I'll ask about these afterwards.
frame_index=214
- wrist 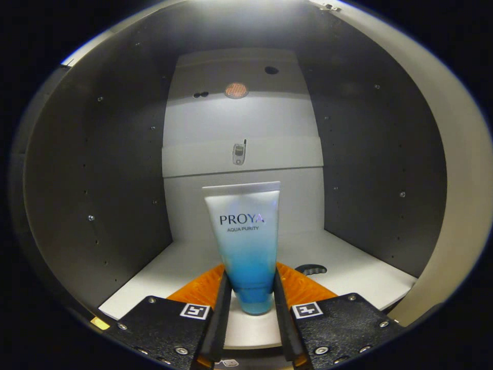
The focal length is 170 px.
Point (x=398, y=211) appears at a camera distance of 13.3 cm.
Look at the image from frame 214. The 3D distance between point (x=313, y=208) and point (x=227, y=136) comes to 24.3 cm.
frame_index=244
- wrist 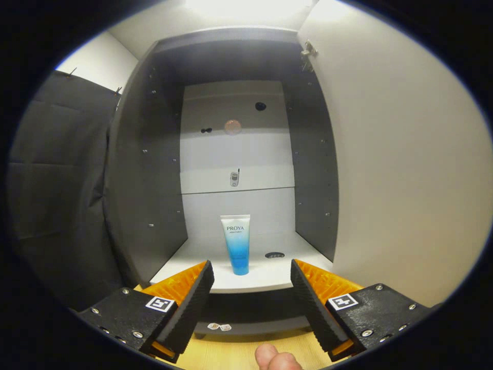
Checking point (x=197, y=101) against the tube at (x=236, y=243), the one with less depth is the tube at (x=236, y=243).
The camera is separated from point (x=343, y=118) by 20.3 cm.
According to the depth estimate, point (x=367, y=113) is 15.0 cm from the camera.
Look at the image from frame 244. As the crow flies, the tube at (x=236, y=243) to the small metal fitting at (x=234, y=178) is 24.8 cm.
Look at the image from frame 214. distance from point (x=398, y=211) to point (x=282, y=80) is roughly 39.8 cm
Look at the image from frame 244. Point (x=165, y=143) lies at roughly 37.2 cm from the camera.
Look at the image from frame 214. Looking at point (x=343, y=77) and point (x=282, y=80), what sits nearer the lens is point (x=343, y=77).
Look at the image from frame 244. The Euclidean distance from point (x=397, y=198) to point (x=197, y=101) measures 59.2 cm.
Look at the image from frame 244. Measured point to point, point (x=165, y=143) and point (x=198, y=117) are 17.7 cm apart.
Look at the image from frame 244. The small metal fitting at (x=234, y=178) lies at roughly 47.6 cm from the camera.
